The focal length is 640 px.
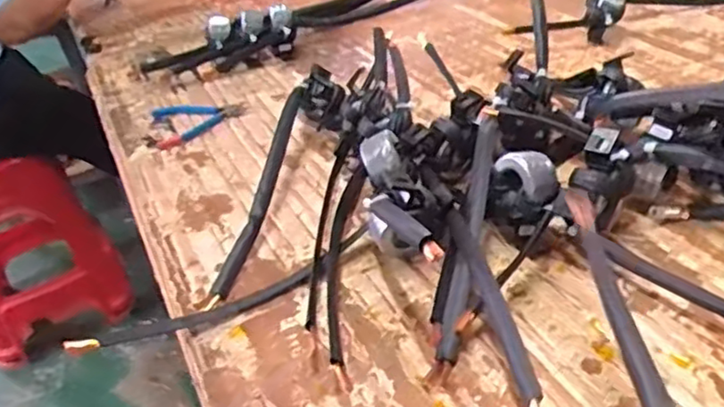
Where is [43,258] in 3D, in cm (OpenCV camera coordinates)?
(-93.9, 16.2, 188.5)

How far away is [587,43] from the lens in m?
1.018

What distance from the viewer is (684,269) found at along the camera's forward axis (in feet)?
1.965

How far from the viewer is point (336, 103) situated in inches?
33.50

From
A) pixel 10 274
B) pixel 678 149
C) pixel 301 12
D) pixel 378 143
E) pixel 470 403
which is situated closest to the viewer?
pixel 470 403

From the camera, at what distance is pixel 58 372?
63.11 inches

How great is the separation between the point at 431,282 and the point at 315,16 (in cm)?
78.1

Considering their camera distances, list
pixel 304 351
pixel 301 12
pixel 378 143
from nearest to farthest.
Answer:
pixel 304 351
pixel 378 143
pixel 301 12

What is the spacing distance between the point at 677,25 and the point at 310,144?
629 mm

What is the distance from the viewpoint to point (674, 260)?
0.612m

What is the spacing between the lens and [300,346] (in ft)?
1.863

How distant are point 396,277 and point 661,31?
0.684 metres

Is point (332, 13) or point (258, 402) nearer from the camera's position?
point (258, 402)

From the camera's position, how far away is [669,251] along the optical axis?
0.623m

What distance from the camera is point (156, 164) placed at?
875mm

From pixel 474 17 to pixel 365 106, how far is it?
0.488 meters

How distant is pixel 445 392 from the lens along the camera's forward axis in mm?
515

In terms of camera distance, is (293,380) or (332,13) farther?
(332,13)

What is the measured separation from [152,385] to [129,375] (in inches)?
2.42

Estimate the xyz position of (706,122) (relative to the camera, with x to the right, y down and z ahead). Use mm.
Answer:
(355, -83, 671)

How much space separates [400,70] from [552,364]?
0.441m

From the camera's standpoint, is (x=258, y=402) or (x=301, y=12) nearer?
(x=258, y=402)

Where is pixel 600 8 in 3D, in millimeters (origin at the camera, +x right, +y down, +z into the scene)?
(368, -301, 1006)
